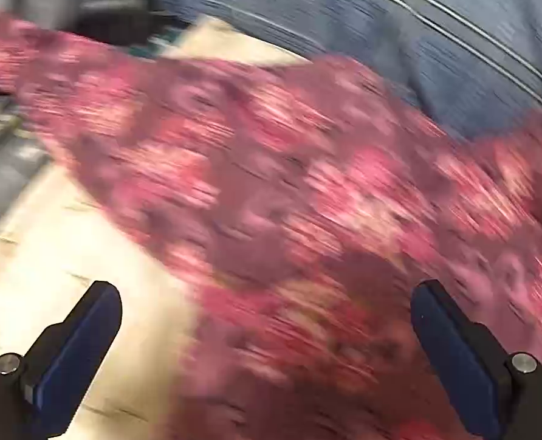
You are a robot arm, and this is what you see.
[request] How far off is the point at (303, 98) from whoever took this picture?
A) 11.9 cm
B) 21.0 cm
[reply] B
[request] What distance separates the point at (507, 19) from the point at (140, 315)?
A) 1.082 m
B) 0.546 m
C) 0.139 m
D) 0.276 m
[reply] D
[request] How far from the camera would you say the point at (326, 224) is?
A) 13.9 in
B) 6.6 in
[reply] B
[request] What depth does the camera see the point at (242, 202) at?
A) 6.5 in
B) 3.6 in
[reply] A
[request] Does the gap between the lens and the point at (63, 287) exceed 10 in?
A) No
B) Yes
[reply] A
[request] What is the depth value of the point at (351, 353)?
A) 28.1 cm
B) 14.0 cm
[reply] B
